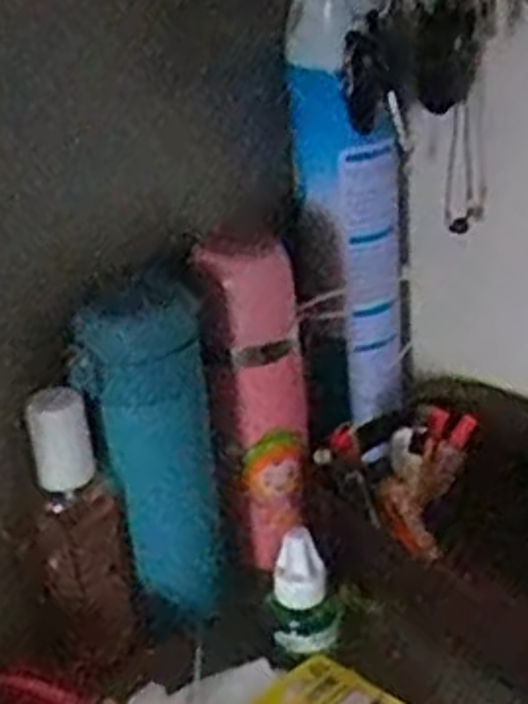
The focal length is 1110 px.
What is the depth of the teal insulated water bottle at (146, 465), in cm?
58.7
